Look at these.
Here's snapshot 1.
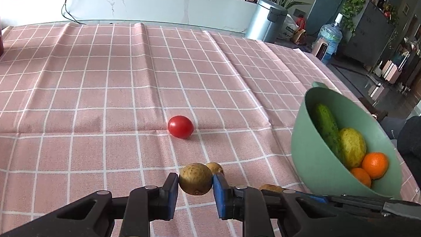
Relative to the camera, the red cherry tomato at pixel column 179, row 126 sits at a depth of 249mm.
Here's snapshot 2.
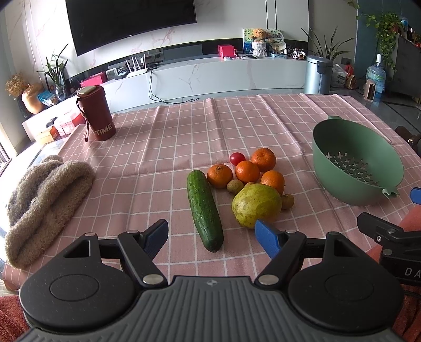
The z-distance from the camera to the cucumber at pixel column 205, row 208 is 269mm.
